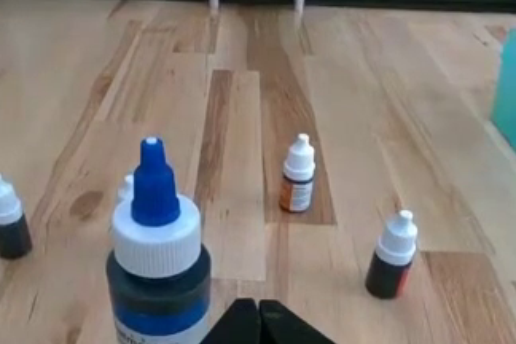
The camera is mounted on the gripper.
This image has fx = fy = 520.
(1) How far is the blue-capped bottle located at <160, 260> beyond where the jaws currently end, along the gripper axis, in meters?
Solution: Around 0.044 meters.
(2) Give the lateral move that would center the gripper on the blue-capped bottle located at <160, 260>. Measure in meters.
Solution: Left: 0.026 meters.
